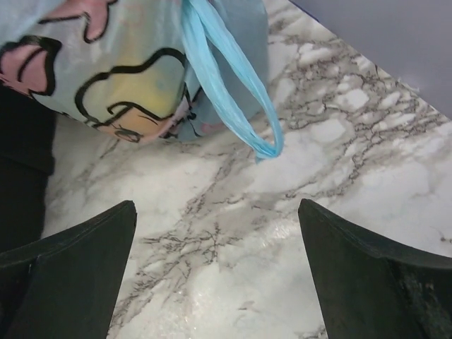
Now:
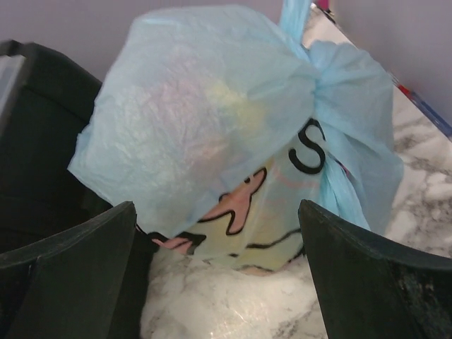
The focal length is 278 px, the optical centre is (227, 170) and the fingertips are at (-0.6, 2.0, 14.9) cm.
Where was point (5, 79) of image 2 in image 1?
out of view
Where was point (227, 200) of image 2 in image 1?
[77, 1]
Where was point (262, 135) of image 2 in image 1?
out of view
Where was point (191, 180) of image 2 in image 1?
out of view
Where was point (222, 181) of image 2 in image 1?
out of view
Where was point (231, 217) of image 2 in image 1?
[86, 19]
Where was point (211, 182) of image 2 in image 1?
out of view
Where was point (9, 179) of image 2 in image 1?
out of view
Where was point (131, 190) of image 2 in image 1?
out of view
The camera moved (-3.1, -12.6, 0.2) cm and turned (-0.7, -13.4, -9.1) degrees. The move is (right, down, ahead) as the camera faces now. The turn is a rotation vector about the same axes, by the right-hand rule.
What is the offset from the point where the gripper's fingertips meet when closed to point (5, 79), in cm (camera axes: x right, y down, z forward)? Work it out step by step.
Same point in image 1: out of view, so can't triangulate
Depth by eye ≈ 20.6 cm
Right of the camera ≈ -16.7 cm
Down from the camera ≈ -6.9 cm
From the fingertips = (right, down, depth) - fingertips = (-16.7, -6.9, 20.6) - (-0.6, 2.0, 14.9) = (-16.1, -8.9, 5.7) cm
Is that point where the fingertips would close? no
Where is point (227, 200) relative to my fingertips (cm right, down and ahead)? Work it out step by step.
Same point in image 1: (77, 1)
Lens distortion: small
With the camera's turn undone = (77, 1) rotated by (0.7, 13.4, 9.1) degrees = (177, -5)
Parallax in y = -5 - 200 = -205 px
Pixels from centre = -5 - 170 = -175 px
Depth = (focal length · move down - pixels from centre · move ahead) / parallax = (278 · (-12.6) - (-175) · 0.2) / (-205) = (-3502.8 - (-35)) / (-205) = -3467.8 / (-205) = 16.9 cm
Right of the camera = (x - centre x) · depth / focal length = (227 - 227) · 16.9 / 278 = 0.0 cm
Down from the camera = (y - centre y) · depth / focal length = (200 - 170) · 16.9 / 278 = 1.8 cm
From the fingertips = (right, down, depth) - fingertips = (0.0, 1.8, 16.9) - (-0.6, 2.0, 14.9) = (0.6, -0.2, 2.0) cm
Is that point where the fingertips would close? maybe
